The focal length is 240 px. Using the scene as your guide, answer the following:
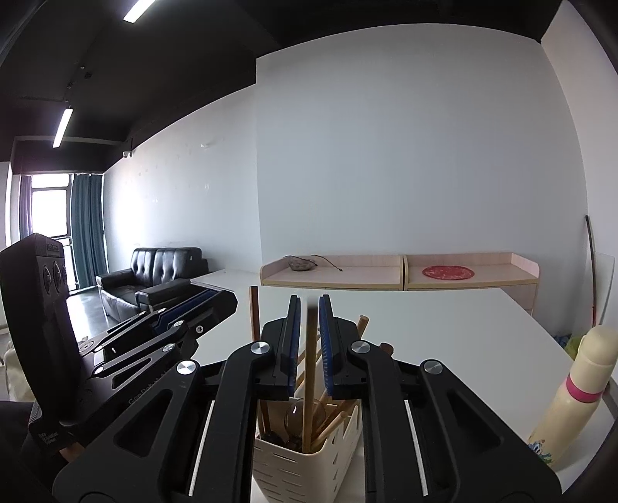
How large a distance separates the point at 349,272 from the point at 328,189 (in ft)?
2.04

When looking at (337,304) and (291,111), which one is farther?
(291,111)

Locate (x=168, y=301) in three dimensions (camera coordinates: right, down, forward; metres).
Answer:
(-1.288, 0.511, 1.897)

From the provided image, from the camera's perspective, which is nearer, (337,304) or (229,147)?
(337,304)

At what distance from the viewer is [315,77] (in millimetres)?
1596

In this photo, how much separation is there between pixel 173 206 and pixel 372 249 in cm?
248.4

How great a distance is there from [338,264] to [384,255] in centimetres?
34.0

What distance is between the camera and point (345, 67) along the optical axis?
150.5 cm

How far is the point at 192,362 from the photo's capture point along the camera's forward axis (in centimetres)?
6.7

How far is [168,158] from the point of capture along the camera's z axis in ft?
8.91

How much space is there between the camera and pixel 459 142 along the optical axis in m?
1.32

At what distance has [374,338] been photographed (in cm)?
59.9

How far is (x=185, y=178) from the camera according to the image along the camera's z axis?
101.90 inches

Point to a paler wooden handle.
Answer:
(309,372)

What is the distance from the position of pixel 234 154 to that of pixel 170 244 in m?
1.49

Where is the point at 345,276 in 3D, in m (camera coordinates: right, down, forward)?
(0.229, 0.187, 1.422)

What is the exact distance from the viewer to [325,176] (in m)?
1.68

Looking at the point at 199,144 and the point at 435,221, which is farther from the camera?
the point at 199,144
